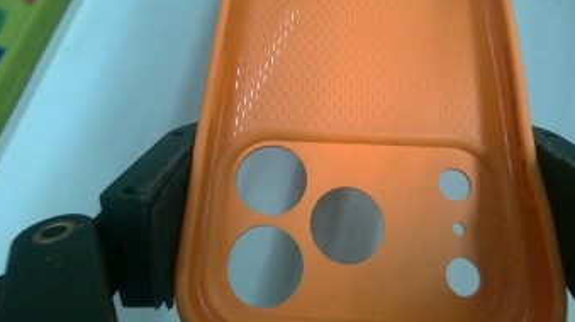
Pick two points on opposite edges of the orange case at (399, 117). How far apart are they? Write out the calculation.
True size ≈ 6.9 cm
Endpoints: (200, 117), (528, 117)
Size in the image = 528 − 200 = 328 px
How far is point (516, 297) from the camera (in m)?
0.07
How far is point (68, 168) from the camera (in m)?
0.15
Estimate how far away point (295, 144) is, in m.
0.08
